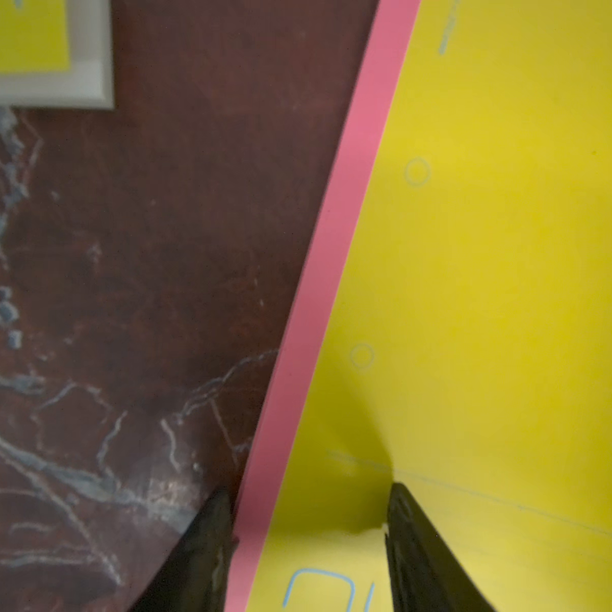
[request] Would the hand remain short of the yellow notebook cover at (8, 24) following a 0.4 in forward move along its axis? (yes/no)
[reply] Yes
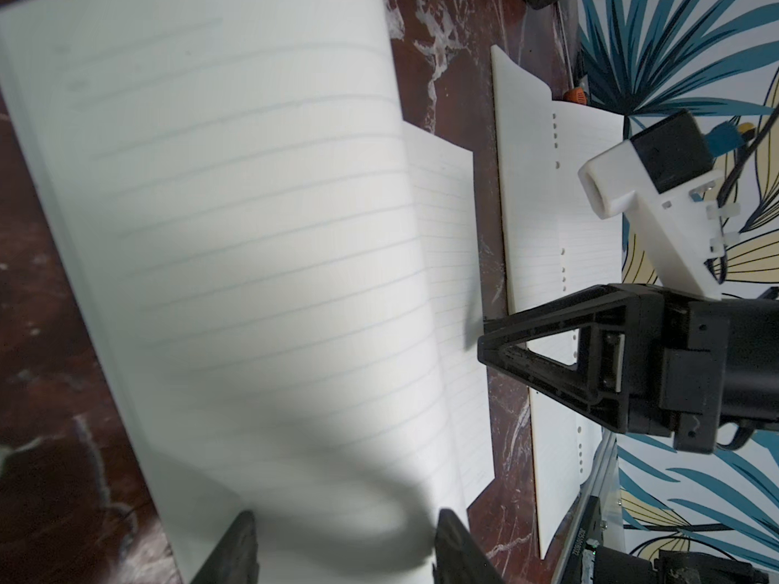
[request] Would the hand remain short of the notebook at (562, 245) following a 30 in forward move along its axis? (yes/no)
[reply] No
